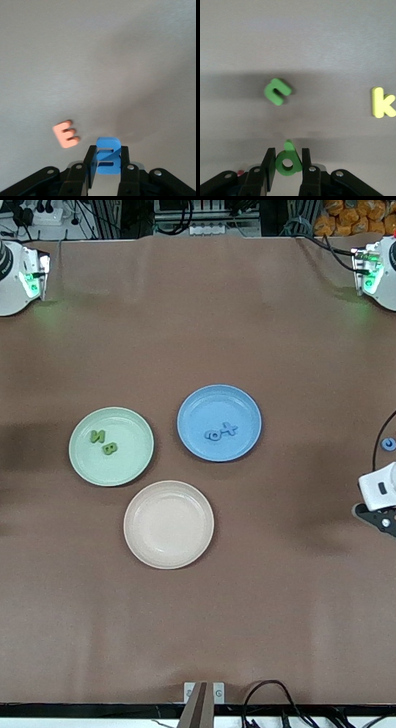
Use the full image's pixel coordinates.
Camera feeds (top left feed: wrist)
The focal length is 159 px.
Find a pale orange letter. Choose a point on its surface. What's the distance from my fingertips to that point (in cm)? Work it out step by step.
Where the fingertips would meet: pixel (108, 159), depth: about 16.4 cm
Pale orange letter: pixel (66, 135), depth: about 19.3 cm
Ahead = object depth - fingertip depth = 19.3 - 16.4 = 2.9 cm
Right of the fingertips: about -5.3 cm
Down from the fingertips: about -1.9 cm
Distance = sqrt(ahead^2 + right^2 + down^2) = sqrt(2.9^2 + (-5.3)^2 + (-1.9)^2) = 6.3 cm
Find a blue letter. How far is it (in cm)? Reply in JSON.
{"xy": [107, 157], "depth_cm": 15.1}
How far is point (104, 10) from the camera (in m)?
0.170
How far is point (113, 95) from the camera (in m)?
0.189
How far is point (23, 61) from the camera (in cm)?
18.3
